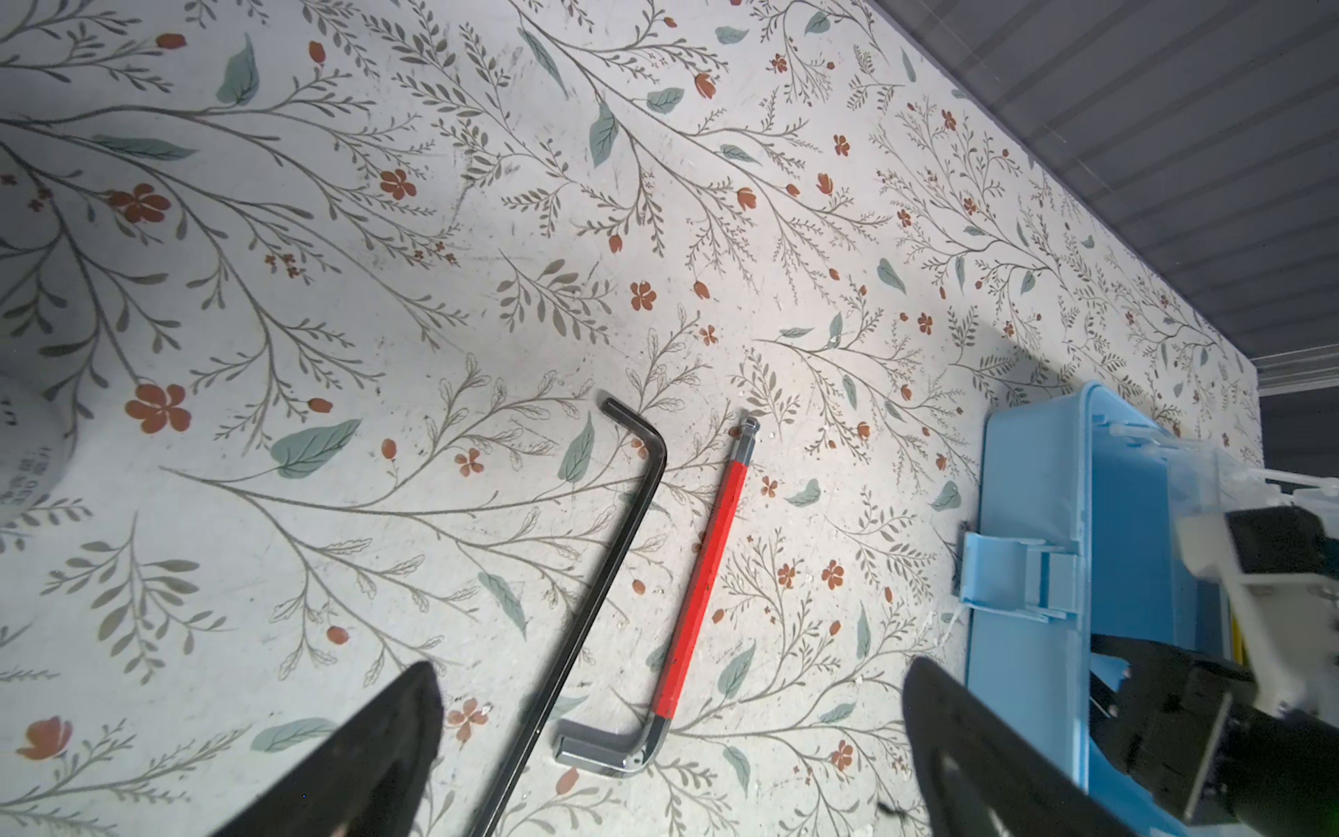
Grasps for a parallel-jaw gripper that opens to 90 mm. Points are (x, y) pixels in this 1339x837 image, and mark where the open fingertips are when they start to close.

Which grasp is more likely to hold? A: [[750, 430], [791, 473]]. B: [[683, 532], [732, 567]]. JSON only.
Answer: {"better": "B", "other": "finger_hits_object"}

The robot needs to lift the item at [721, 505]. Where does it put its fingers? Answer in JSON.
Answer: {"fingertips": [[669, 568], [720, 610]]}

